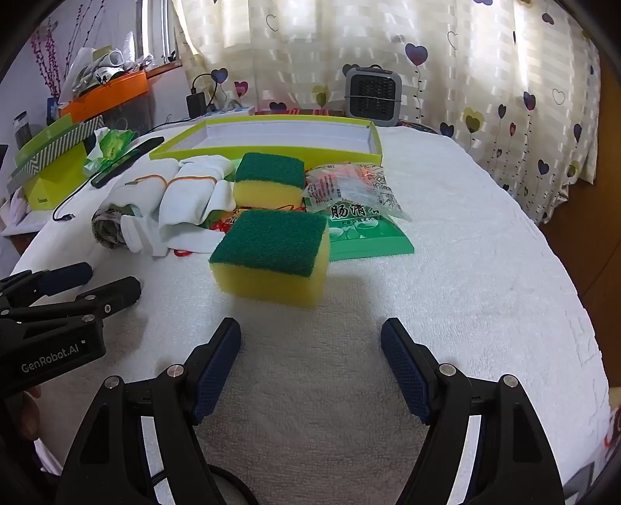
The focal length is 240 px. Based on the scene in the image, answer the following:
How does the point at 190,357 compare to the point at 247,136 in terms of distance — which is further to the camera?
the point at 247,136

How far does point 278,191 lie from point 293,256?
0.077 m

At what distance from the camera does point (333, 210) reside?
16.0 centimetres

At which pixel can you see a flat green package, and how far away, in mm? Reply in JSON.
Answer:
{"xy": [369, 237], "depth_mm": 160}

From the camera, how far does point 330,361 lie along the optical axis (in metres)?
0.107

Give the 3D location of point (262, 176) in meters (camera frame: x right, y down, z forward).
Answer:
(-0.035, -0.063, 0.168)

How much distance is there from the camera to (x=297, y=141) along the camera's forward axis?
0.308 metres

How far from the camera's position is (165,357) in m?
0.105

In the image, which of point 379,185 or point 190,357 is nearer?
point 190,357

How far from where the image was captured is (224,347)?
9.2 cm

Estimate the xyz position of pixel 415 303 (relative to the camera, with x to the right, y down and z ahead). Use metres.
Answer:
(0.063, 0.025, 0.130)

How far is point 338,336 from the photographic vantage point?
117 millimetres

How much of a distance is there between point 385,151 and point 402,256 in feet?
0.705

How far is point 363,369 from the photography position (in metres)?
0.104

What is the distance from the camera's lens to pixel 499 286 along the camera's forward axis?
13.5 cm

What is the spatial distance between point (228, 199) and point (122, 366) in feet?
0.444

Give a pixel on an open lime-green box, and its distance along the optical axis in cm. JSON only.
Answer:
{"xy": [272, 148], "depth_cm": 21.2}

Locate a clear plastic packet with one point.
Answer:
(357, 190)

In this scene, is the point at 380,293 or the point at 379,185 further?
the point at 379,185

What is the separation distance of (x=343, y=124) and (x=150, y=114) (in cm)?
66.2
